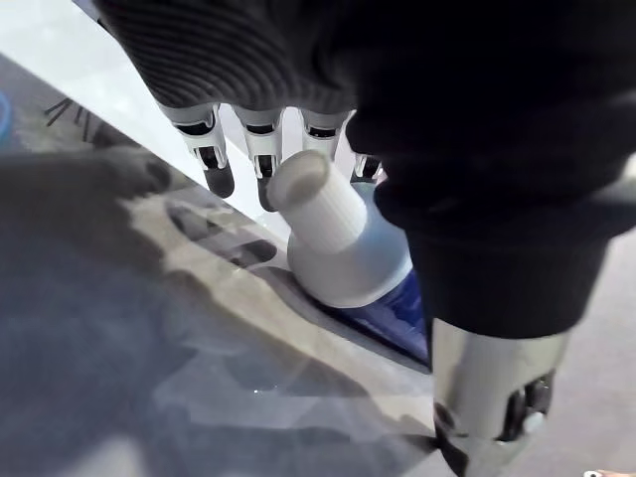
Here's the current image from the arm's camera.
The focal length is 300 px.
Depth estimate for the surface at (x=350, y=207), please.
Around 3.7 inches.

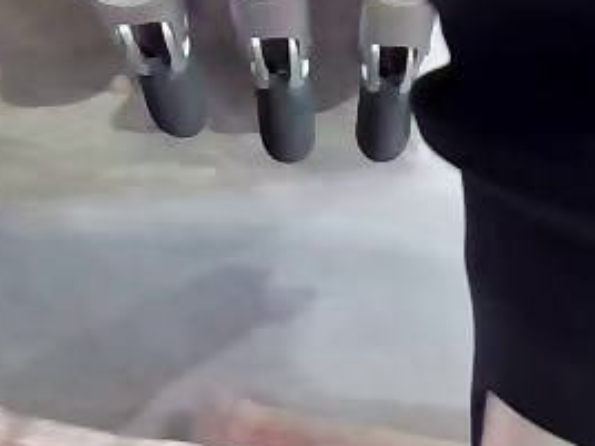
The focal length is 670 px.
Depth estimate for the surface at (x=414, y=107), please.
Around 2.8 inches.

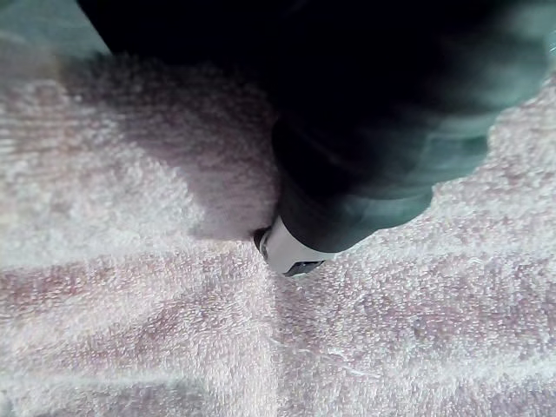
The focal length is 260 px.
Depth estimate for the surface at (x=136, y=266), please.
Around 4.6 inches.

